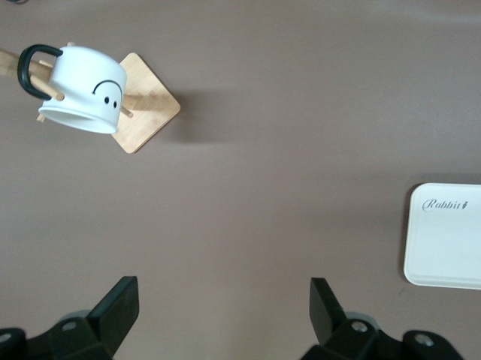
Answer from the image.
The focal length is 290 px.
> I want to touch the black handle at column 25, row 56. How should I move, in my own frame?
Left: 23 cm, then up: 19 cm, then forward: 17 cm.
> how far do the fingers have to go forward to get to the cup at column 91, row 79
Roughly 21 cm.
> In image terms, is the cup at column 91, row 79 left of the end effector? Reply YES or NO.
YES.
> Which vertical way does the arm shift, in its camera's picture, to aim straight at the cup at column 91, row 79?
Up.
